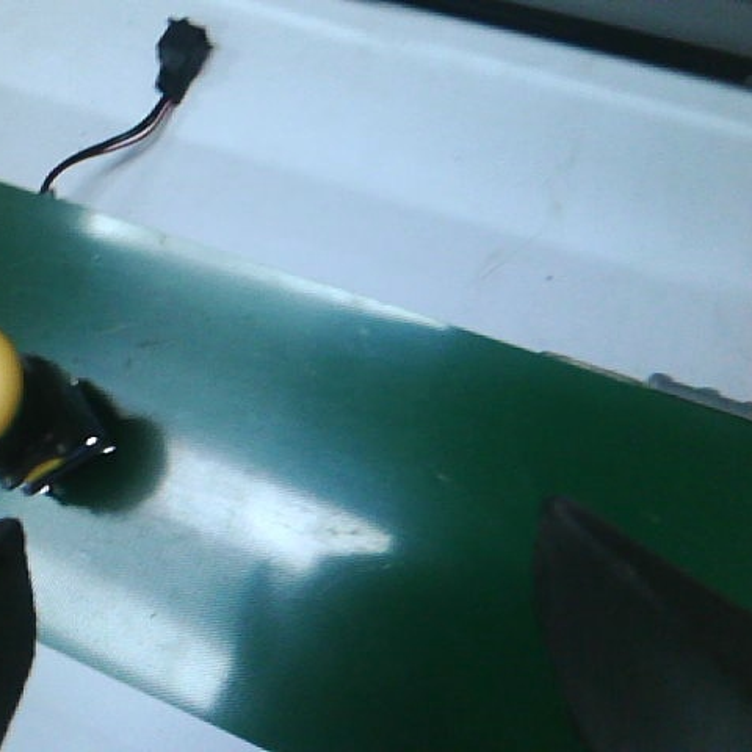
fingertip distance (the small black connector located at x=182, y=47): 31.7 centimeters
